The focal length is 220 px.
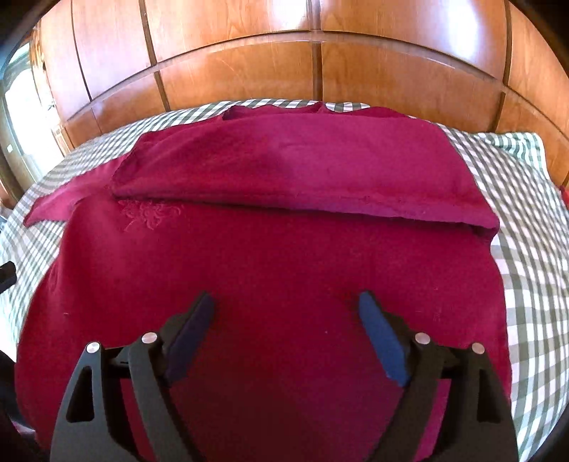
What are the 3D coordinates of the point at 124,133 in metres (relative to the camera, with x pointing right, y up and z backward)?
(-0.366, 0.236, -0.359)

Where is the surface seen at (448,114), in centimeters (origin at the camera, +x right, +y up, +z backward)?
(29.3, 21.6, -26.1)

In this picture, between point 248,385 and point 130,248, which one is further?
point 130,248

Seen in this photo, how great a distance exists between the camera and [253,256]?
0.117 meters

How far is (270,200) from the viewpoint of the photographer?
0.134 meters

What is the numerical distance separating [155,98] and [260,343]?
564mm

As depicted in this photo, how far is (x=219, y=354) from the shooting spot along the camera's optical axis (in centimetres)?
8.6

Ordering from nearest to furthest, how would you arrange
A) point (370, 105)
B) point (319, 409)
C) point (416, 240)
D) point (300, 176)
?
point (319, 409) → point (416, 240) → point (300, 176) → point (370, 105)

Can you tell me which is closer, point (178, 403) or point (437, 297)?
point (178, 403)

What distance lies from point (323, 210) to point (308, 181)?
0.074 ft

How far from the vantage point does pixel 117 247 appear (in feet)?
0.418

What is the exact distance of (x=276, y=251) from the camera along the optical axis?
0.384 ft

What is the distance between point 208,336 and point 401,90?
1.356 feet

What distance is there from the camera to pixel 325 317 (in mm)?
95

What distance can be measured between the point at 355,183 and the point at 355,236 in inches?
1.50

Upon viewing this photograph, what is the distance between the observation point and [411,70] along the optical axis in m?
0.234

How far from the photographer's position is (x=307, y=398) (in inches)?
2.86

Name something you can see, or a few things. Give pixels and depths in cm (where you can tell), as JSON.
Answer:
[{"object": "dark red sweater", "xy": [285, 256], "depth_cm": 11.5}, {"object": "embroidered flower", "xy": [149, 213]}, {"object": "wooden panelled headboard", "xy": [320, 60], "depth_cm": 27.4}, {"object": "green-and-white checked bedspread", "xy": [533, 249]}]
